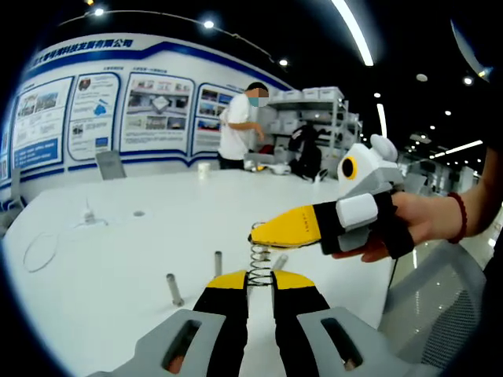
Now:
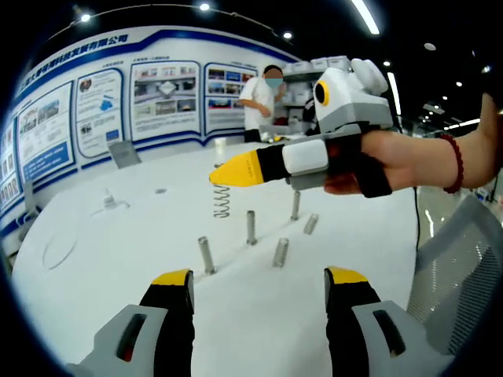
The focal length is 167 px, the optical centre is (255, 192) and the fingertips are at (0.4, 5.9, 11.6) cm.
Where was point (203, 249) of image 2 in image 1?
[170, 284]
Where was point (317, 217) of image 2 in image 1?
[286, 258]
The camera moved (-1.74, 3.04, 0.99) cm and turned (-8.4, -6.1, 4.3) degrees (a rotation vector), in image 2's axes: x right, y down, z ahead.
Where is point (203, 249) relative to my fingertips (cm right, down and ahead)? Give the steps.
Match in image 1: (170, 284)
Lens distortion: too large to triangulate
Estimated depth ≈ 18.2 cm
Right of the camera ≈ -6.2 cm
Down from the camera ≈ 6.7 cm
From the fingertips = (right, down, depth) - fingertips = (-6.2, 6.7, 18.2) - (0.4, 5.9, 11.6) = (-6.6, 0.8, 6.6) cm
Between the fingers? no
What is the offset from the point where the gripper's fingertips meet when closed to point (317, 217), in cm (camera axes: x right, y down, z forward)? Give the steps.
Match in image 1: (286, 258)
Lens distortion: too large to triangulate
Estimated depth ≈ 30.9 cm
Right of the camera ≈ 12.0 cm
Down from the camera ≈ 5.0 cm
From the fingertips = (right, down, depth) - fingertips = (12.0, 5.0, 30.9) - (0.4, 5.9, 11.6) = (11.6, -0.9, 19.3) cm
Between the fingers? no
